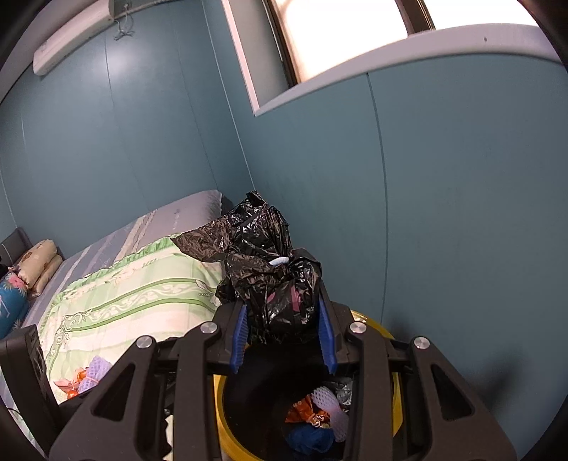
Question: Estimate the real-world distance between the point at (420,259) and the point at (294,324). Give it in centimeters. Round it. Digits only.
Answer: 20

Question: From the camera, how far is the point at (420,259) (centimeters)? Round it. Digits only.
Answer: 22

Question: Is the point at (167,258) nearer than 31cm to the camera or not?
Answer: Nope.

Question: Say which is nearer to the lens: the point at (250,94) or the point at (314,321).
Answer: point at (314,321)

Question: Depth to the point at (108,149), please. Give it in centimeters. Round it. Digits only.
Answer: 119

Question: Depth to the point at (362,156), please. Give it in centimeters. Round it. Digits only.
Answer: 27

